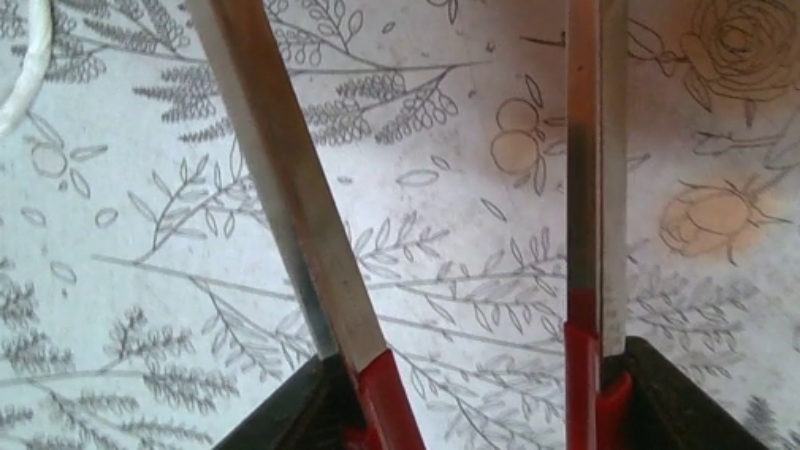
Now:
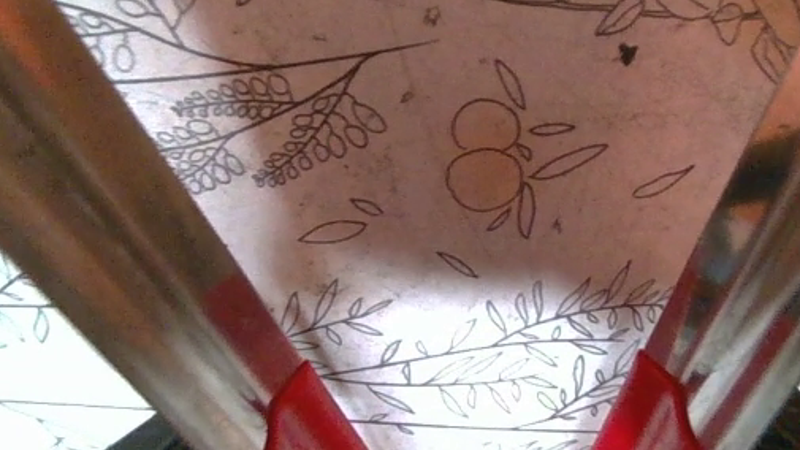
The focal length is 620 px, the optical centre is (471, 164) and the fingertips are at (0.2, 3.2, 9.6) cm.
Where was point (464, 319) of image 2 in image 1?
[494, 251]
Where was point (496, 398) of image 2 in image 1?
[513, 318]
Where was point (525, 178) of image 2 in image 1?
[540, 152]
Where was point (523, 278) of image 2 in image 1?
[536, 224]
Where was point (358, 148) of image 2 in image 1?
[440, 123]
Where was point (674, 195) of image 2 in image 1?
[637, 174]
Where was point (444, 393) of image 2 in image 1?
[477, 309]
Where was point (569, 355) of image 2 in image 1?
[564, 289]
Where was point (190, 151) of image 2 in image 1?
[341, 116]
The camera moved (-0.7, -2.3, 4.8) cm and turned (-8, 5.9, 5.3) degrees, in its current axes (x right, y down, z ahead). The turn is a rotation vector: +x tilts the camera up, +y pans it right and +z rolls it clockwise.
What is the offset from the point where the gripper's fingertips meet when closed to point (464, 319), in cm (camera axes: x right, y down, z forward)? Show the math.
Same point in image 1: (494, 251)
Lens distortion: small
With the camera's turn undone = (494, 251) rotated by (8, -5.9, -5.3) degrees = (434, 164)
Disparity in y = 164 − 319 = -155 px
Pixels from centre = 164 − 164 = 0 px
Depth = (focal length × move down − pixels from centre × move ahead) ÷ disparity = (620 × (-2.3) − 0 × 4.8) ÷ (-155) = (-1426 − 0) ÷ (-155) = -1426 ÷ (-155) = 9.2 cm
Right of the camera = (x − centre x) × depth ÷ focal length = (464 − 471) × 9.2 ÷ 620 = -0.1 cm
Down from the camera = (y − centre y) × depth ÷ focal length = (319 − 164) × 9.2 ÷ 620 = 2.3 cm
Offset = (right, down, depth) − fingertips = (-0.1, 2.3, 9.2) − (0.2, 3.2, 9.6) = (-0.3, -0.9, -0.4) cm
Between the fingers? yes
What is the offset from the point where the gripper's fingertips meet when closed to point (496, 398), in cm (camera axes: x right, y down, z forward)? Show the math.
Same point in image 1: (513, 318)
Lens distortion: small
With the camera's turn undone = (513, 318) rotated by (8, -5.9, -5.3) degrees = (459, 227)
Disparity in y = 227 − 398 = -171 px
Pixels from centre = 227 − 164 = 63 px
Depth = (focal length × move down − pixels from centre × move ahead) ÷ disparity = (620 × (-2.3) − 63 × 4.8) ÷ (-171) = (-1426 − 302.4) ÷ (-171) = -1728.4 ÷ (-171) = 10.1 cm
Right of the camera = (x − centre x) × depth ÷ focal length = (496 − 471) × 10.1 ÷ 620 = 0.4 cm
Down from the camera = (y − centre y) × depth ÷ focal length = (398 − 164) × 10.1 ÷ 620 = 3.8 cm
Offset = (right, down, depth) − fingertips = (0.4, 3.8, 10.1) − (0.2, 3.2, 9.6) = (0.2, 0.6, 0.5) cm
Between the fingers? yes
